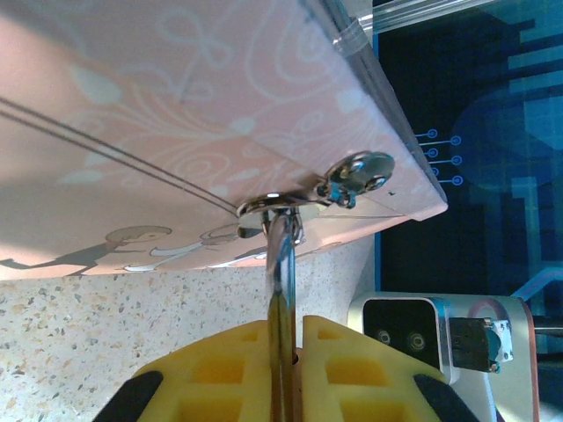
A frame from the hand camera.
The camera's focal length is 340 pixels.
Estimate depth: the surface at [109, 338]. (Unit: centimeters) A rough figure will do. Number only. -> 16
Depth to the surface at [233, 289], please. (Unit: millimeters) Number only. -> 246
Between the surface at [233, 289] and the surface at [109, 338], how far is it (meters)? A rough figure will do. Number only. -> 0.10
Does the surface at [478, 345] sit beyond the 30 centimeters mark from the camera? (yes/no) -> no
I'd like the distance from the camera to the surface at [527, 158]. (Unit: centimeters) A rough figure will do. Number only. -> 55
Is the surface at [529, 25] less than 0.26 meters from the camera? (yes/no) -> no
